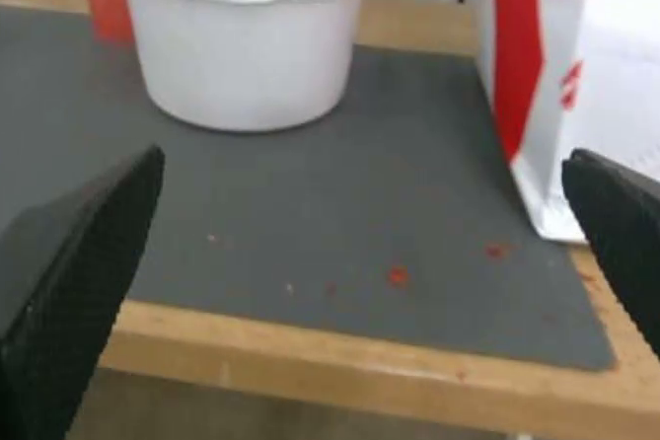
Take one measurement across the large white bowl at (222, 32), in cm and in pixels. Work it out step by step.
Physical size ≈ 17.6 cm
Endpoints: (135, 32), (354, 32)
Size in the image = 354 - 135 = 219 px
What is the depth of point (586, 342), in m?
0.239
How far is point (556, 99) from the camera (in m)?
0.286
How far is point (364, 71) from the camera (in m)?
0.529
